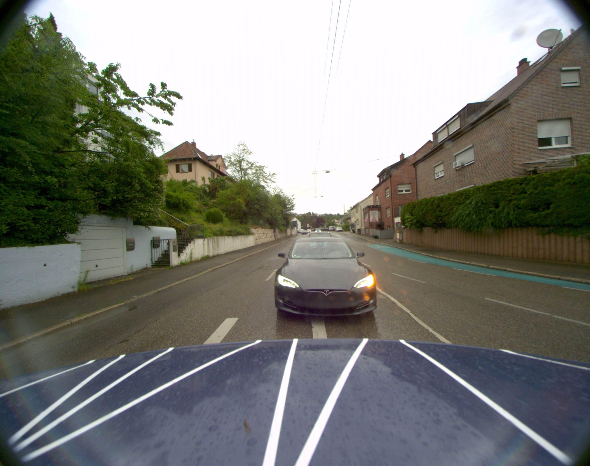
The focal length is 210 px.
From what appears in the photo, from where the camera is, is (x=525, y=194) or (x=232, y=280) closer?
(x=232, y=280)

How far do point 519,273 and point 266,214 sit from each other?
26.2m

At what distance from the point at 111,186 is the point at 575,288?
15.9 m

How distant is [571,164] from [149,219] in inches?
782

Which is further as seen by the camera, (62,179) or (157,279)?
(157,279)

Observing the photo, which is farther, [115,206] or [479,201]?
[479,201]

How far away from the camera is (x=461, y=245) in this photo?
13.2 meters

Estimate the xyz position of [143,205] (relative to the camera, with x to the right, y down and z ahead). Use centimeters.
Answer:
(-740, -145, 1002)

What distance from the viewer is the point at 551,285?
260 inches

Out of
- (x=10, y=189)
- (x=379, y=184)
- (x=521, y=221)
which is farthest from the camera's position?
(x=379, y=184)

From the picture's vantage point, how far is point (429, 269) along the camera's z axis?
9247mm

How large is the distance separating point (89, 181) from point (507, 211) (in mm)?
17705

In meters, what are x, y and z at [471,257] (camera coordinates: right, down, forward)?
(9.94, 1.26, 11.71)

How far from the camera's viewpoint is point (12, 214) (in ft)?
15.9

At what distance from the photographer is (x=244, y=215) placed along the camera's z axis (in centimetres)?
2491

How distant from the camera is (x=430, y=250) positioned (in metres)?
15.2

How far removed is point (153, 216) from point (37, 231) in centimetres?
428

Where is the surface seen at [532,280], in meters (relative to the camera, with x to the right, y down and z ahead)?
(8.35, 1.59, 7.31)

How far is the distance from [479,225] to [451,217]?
73.1 inches

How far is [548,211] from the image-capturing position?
31.0ft

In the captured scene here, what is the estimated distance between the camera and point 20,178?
5.16 m

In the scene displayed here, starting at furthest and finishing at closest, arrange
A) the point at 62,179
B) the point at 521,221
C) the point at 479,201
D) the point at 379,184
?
the point at 379,184, the point at 479,201, the point at 521,221, the point at 62,179

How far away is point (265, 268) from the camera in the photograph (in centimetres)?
1048
